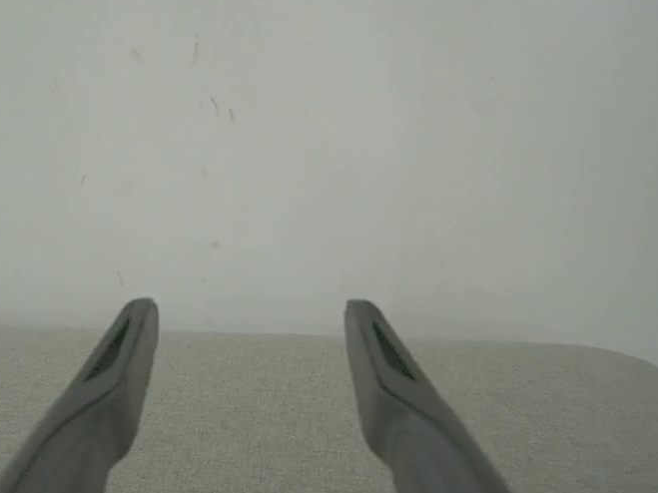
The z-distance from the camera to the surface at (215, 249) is 58.4 cm.
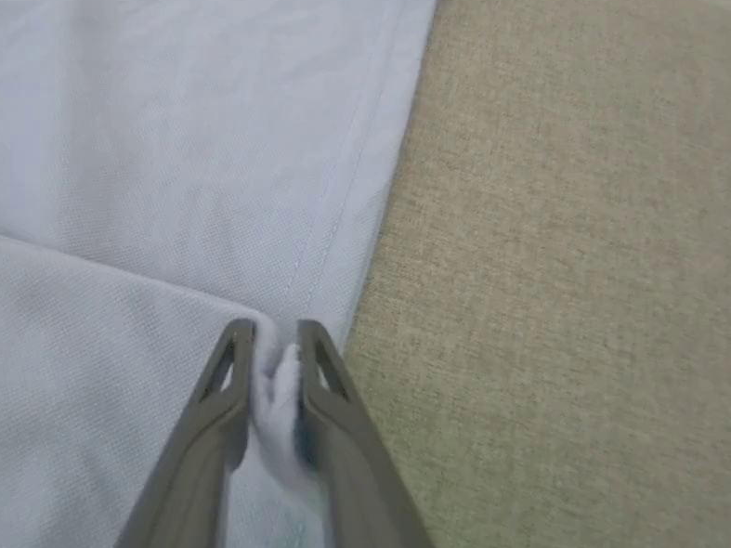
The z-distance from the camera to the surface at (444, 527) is 12.0 cm.
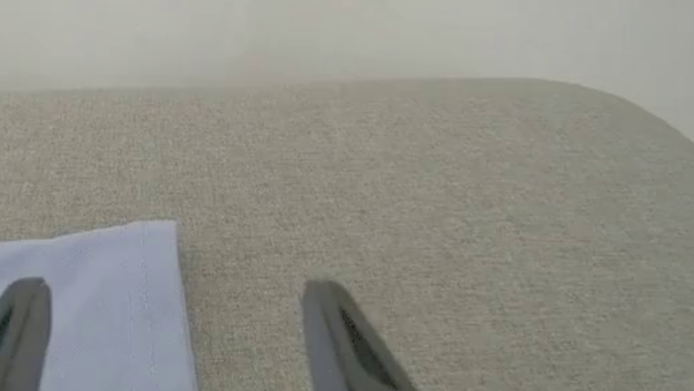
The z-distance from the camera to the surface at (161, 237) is 25.0 cm.
